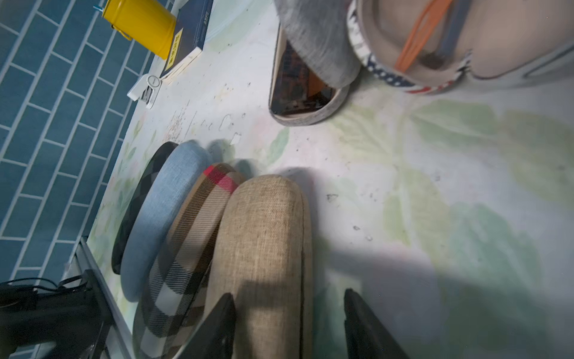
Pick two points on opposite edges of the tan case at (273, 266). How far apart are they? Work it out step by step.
True size: about 5.7 cm
Opposite edges: (211, 266), (312, 266)
Size in pixels = 312 - 211 = 101 px
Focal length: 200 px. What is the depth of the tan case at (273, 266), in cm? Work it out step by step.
Distance from the camera = focal length * true size / size in pixels = 200 * 5.7 / 101 = 11.3 cm
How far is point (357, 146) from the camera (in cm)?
12.7
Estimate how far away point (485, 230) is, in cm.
8.3
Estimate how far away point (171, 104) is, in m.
0.376
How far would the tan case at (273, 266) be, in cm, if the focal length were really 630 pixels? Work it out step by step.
Distance from the camera = focal length * true size / size in pixels = 630 * 5.7 / 101 = 35.6 cm
